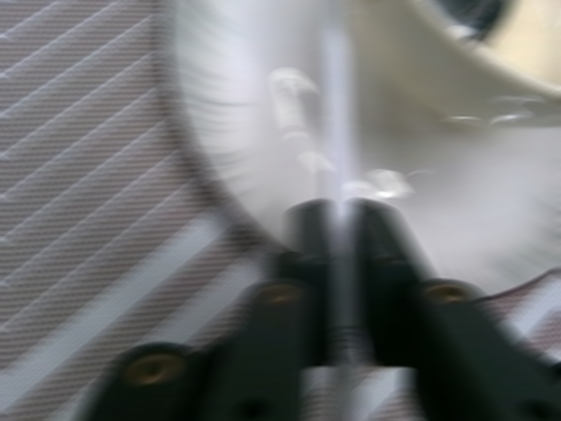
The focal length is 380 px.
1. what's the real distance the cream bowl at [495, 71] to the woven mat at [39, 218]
About 15.5 cm
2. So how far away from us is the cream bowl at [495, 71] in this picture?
About 8.3 cm
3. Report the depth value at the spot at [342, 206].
About 9.7 cm
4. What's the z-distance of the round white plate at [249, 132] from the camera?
About 14.3 cm
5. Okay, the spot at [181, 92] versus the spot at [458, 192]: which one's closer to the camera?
The spot at [181, 92]
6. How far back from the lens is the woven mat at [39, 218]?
About 14.5 cm
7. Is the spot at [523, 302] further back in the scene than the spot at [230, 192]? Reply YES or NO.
YES
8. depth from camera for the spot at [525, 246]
About 13.7 cm
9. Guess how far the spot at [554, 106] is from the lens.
About 8.6 cm
